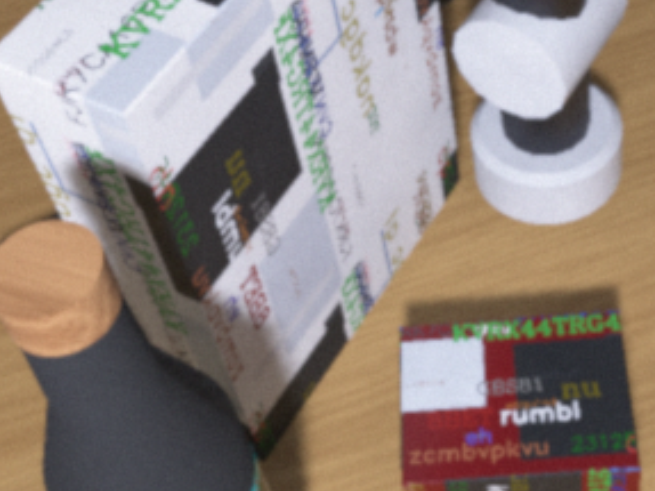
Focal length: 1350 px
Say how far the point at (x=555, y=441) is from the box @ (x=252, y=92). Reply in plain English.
Looks like 0.180 metres.
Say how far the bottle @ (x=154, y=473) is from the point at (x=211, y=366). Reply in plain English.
Looks like 0.127 metres.
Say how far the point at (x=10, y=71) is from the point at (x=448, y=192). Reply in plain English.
Looks like 0.263 metres.
